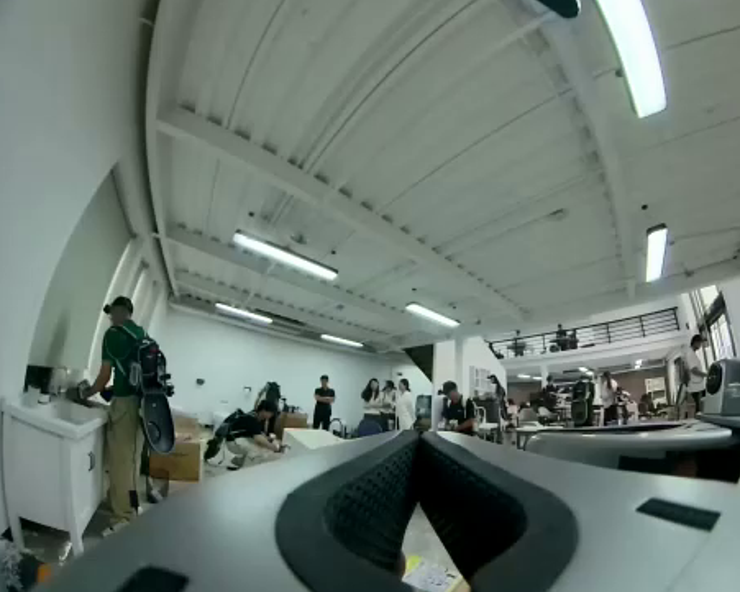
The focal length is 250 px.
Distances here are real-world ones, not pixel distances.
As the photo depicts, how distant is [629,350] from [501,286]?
433.8 cm

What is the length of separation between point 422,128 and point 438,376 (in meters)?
5.101

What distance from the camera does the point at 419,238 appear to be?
8.471 feet

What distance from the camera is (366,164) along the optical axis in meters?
1.837

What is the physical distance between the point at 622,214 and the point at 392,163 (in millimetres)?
2019

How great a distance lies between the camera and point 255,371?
17.190 feet

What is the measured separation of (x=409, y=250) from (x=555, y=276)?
206.4 cm

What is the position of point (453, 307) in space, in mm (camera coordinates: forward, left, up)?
(4201, -1469, -197)

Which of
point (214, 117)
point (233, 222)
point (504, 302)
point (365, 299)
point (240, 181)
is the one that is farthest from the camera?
point (365, 299)

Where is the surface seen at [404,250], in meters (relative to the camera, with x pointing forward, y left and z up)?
(2.480, -0.341, 0.468)

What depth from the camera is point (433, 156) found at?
165.2 centimetres

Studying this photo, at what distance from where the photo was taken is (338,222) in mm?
2541

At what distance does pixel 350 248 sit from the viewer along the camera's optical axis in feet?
9.745

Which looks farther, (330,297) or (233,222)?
(330,297)

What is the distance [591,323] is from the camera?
448.1 centimetres

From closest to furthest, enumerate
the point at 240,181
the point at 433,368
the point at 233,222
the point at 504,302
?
the point at 240,181 → the point at 233,222 → the point at 504,302 → the point at 433,368

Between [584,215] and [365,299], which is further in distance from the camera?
[365,299]

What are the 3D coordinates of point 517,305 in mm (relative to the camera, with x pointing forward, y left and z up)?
(3752, -2499, -147)

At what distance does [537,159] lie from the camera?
4.685 ft

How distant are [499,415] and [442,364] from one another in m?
1.741

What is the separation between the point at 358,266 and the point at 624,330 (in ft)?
20.960

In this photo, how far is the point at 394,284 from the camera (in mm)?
3697

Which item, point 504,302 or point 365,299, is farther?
point 365,299
